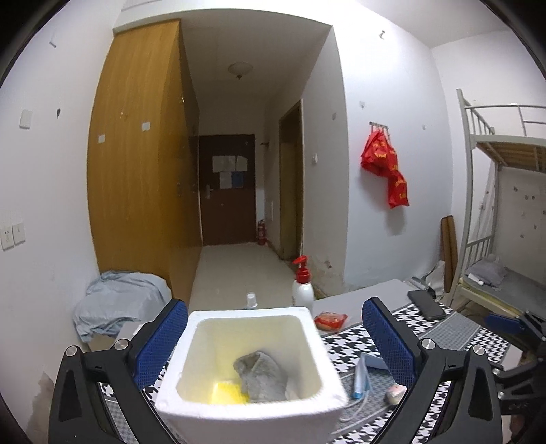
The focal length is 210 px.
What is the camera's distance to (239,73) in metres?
2.007

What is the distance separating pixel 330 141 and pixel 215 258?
7.904ft

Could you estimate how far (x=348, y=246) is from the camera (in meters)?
1.481

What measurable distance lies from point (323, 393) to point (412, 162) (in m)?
1.960

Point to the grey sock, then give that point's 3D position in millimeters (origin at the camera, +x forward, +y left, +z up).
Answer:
[262, 377], at (271, 18, -214)

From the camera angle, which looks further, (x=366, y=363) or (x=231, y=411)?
(x=366, y=363)

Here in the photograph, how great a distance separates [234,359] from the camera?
0.944ft

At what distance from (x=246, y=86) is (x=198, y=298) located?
288.2 cm

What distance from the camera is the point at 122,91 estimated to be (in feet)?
2.921

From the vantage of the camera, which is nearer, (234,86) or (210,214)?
(234,86)

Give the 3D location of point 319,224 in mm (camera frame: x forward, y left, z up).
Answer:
(1882, -405, 117)

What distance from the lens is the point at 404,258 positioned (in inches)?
66.52

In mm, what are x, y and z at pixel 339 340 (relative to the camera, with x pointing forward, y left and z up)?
(422, -147, -233)

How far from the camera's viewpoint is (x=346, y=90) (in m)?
1.197

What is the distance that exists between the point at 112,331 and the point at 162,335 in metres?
1.117

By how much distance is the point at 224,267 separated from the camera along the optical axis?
2.816 metres

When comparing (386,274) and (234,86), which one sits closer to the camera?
(386,274)

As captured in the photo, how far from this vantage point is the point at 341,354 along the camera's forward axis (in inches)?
14.95
